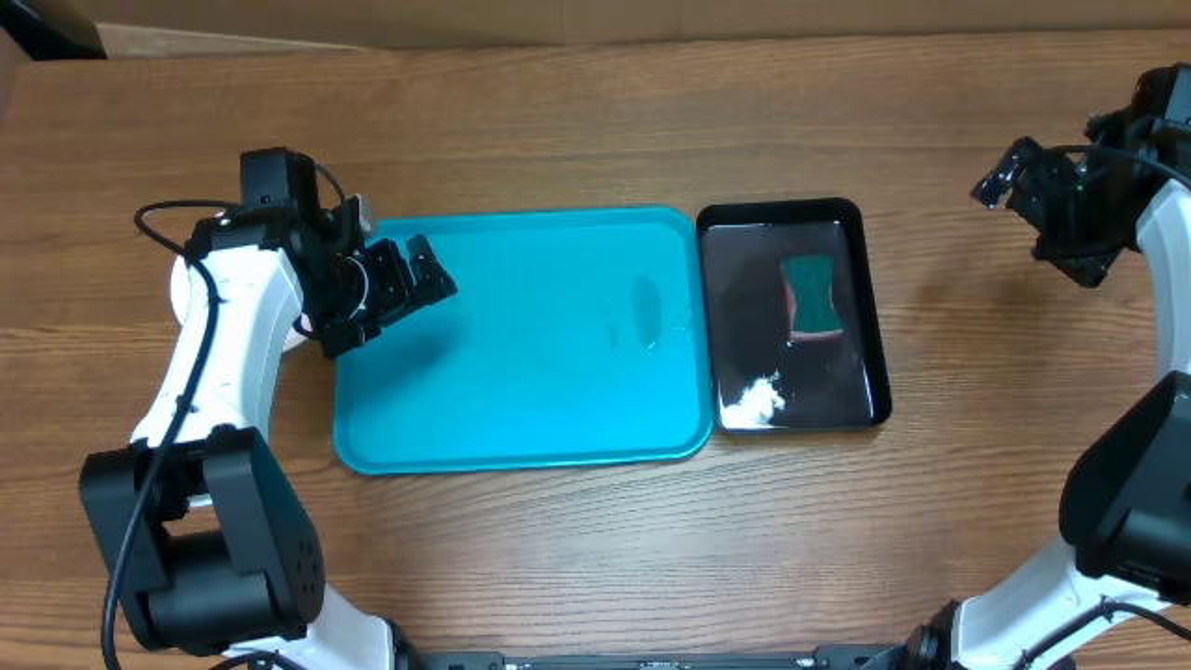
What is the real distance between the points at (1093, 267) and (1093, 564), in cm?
34.9
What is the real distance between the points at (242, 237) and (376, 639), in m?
0.325
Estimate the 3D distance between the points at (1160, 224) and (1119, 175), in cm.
6.1
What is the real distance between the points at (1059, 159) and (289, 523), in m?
0.687
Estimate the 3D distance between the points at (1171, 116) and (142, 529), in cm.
73.4
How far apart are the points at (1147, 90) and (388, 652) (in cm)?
74.2
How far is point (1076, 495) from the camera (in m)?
0.517
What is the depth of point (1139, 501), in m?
0.465
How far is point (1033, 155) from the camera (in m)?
0.761
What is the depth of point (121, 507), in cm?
43.8
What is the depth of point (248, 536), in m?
0.448
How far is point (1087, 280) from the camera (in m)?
0.771
